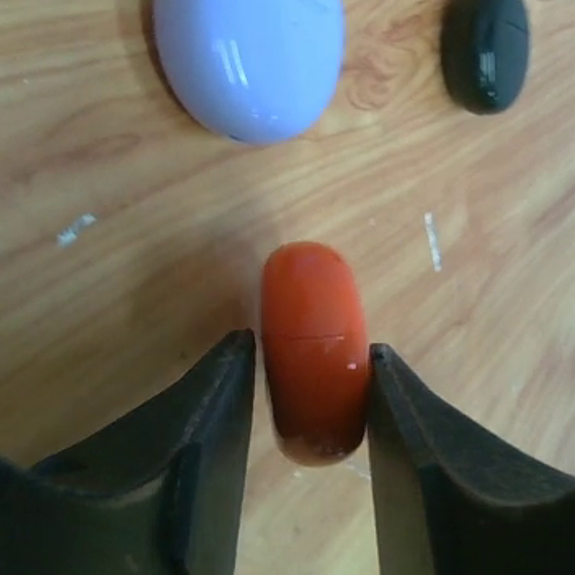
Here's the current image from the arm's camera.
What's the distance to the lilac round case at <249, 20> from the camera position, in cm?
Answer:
The camera is 12.3 cm from the lilac round case at <249, 20>.
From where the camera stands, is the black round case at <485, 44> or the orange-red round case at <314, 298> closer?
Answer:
The orange-red round case, by the look of it.
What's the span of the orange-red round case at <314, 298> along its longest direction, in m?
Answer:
I'd guess 0.044 m.
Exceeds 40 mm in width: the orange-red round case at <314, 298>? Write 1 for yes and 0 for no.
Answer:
0
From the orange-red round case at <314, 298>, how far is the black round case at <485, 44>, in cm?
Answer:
The distance is about 14.6 cm.
